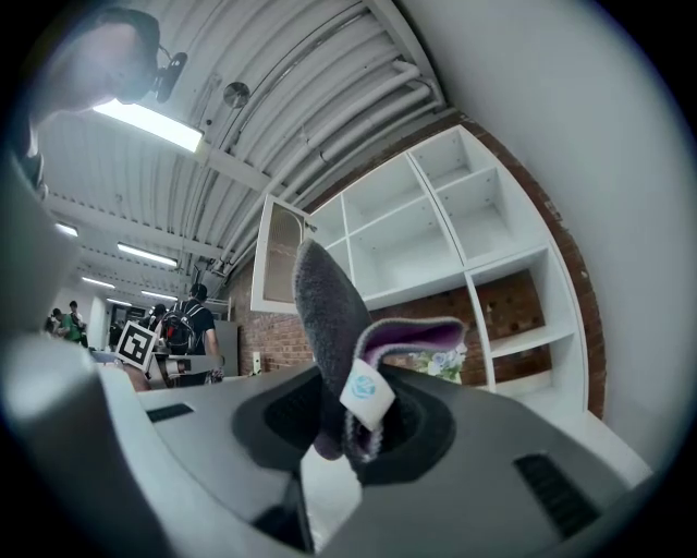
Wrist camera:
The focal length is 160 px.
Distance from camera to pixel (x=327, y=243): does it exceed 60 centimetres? yes
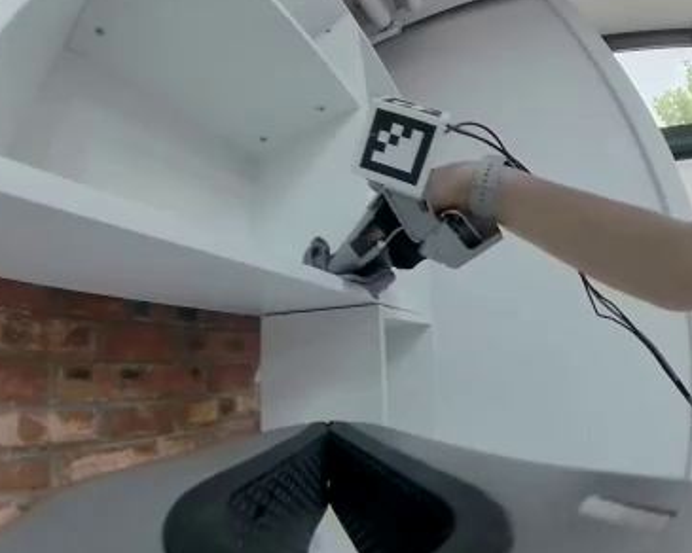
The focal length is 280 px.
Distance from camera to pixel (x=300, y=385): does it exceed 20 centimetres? yes
